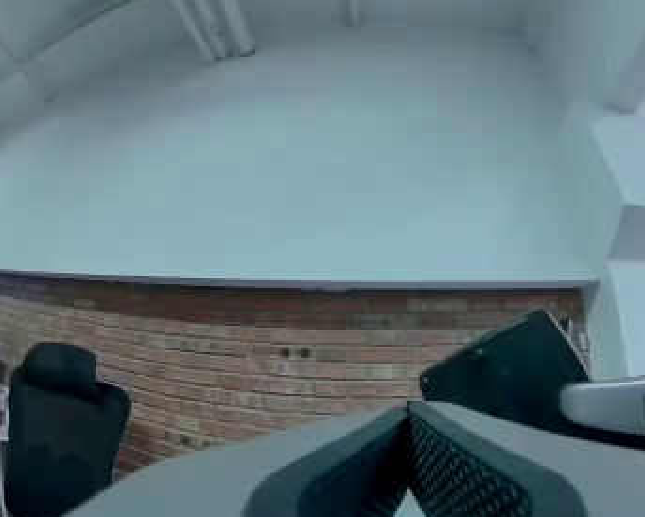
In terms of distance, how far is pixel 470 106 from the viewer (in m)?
1.053

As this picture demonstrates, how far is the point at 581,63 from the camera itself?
778 millimetres

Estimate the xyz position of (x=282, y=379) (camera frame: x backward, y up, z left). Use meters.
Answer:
(-0.948, -0.407, 0.147)

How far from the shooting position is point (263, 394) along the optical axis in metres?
0.944

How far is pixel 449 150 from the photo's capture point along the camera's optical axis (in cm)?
98.5

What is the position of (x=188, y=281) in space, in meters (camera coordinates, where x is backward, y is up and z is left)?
(-1.041, -0.079, 0.488)

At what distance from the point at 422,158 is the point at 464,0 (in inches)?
48.62

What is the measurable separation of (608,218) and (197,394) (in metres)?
1.573

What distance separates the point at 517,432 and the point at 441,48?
5.869 feet

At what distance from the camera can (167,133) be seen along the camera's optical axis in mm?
1352

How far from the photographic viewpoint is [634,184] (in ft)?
1.814

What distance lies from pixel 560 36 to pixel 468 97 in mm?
673

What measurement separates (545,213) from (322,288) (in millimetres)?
871

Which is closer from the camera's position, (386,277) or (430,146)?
(386,277)

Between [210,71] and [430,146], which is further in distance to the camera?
[210,71]

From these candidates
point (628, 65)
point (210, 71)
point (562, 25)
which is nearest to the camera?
point (628, 65)

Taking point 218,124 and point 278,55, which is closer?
point 218,124

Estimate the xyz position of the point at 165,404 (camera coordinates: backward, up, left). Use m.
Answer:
(-1.010, -0.535, 0.620)

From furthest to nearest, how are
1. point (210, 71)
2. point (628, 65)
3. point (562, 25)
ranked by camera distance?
1. point (210, 71)
2. point (562, 25)
3. point (628, 65)

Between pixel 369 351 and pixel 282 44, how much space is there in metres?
1.705

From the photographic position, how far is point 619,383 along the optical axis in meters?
0.091

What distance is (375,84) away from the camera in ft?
3.946

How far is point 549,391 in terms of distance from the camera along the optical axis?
13.4 centimetres
